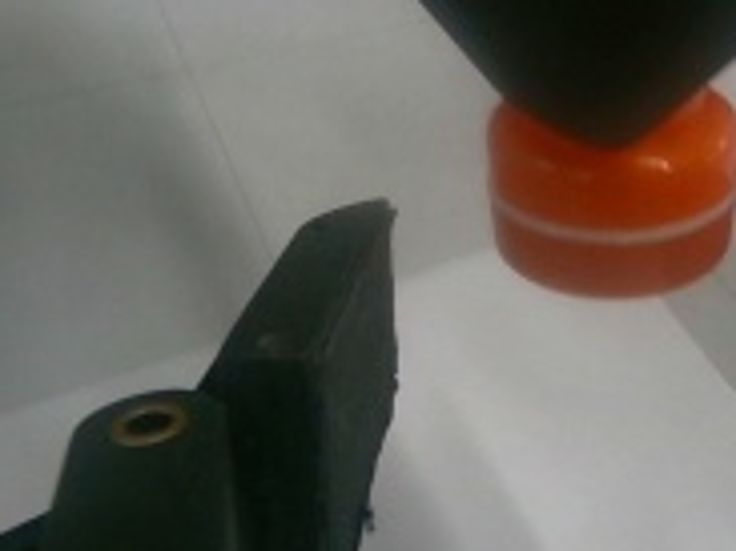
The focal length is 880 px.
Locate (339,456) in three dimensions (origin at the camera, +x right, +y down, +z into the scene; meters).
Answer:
(-0.002, 0.016, 0.079)

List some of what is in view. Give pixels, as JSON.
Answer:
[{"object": "orange cap", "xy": [613, 195]}]

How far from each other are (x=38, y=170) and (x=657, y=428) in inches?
6.08

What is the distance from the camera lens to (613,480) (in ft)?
0.529

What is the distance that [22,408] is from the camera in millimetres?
178

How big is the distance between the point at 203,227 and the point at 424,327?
2.27 inches

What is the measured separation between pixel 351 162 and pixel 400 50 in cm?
5.0

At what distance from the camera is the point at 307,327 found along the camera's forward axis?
0.076m

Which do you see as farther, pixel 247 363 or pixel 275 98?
pixel 275 98

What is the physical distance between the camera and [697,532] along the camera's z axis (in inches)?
6.05

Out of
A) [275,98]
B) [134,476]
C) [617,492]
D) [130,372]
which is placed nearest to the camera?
[134,476]

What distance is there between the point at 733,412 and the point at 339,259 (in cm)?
11.5

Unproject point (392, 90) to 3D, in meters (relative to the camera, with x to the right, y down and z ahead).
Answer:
(0.007, -0.051, 0.240)

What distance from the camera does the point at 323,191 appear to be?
21.4 centimetres

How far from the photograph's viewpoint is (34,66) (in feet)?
0.813

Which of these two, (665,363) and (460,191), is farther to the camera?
(460,191)

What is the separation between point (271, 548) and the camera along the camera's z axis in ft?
0.251

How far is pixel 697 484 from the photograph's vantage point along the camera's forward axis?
0.160 m
